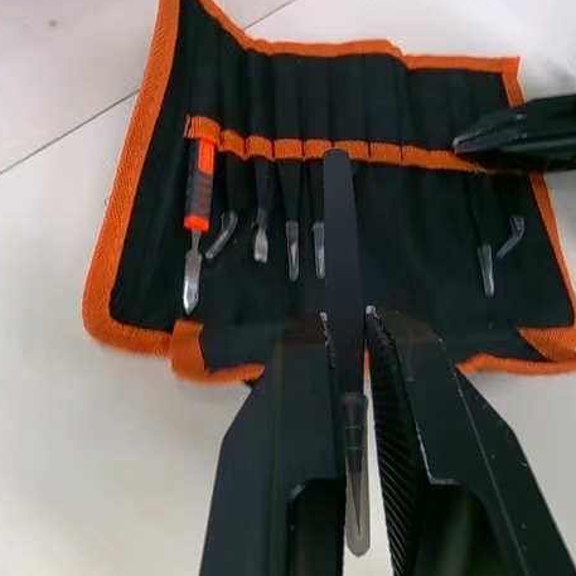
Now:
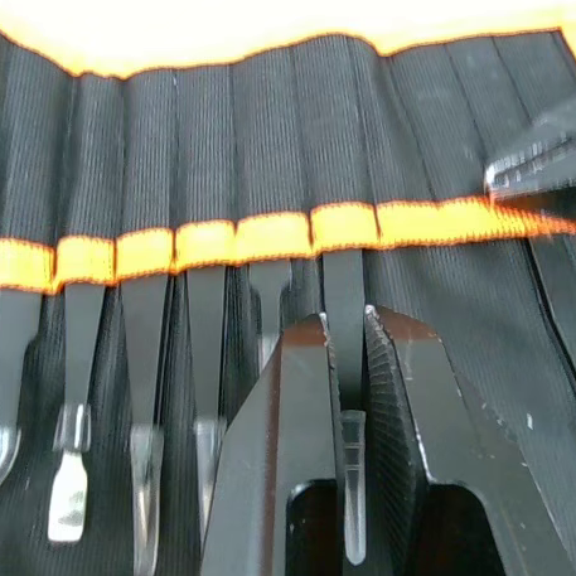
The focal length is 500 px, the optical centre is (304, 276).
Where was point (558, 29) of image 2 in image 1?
[500, 73]
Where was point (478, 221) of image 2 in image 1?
[446, 161]
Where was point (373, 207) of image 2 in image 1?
[400, 145]
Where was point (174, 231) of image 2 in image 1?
[303, 141]
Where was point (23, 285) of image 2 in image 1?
[236, 153]
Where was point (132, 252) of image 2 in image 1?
[282, 147]
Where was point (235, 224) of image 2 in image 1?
[332, 142]
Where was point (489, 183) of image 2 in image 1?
[455, 144]
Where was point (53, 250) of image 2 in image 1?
[244, 139]
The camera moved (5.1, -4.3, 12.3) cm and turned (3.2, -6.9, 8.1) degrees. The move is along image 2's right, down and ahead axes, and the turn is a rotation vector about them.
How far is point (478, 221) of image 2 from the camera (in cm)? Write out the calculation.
In image 1: (446, 161)
Lens distortion: small
Corrected for the turn = (446, 161) rotated by (-3.2, 6.9, -8.1) degrees = (495, 162)
Parallax in y = 162 - 221 = -59 px
Pixels from centre = 162 - 276 = -114 px
Depth = (focal length × move down - pixels from centre × move ahead) / parallax = (500 × (-4.3) - (-114) × 12.3) / (-59) = (-2150 - (-1402.2)) / (-59) = -747.8 / (-59) = 12.7 cm
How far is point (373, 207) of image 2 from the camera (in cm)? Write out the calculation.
In image 1: (400, 145)
Lens distortion: small
Corrected for the turn = (400, 145) rotated by (-3.2, 6.9, -8.1) degrees = (444, 154)
Parallax in x = 444 - 373 = 71 px
Pixels from centre = 444 - 304 = 140 px
Depth = (focal length × move right - pixels from centre × move ahead) / parallax = (500 × 5.1 - 140 × 12.3) / 71 = (2550 - 1722) / 71 = 828 / 71 = 11.7 cm
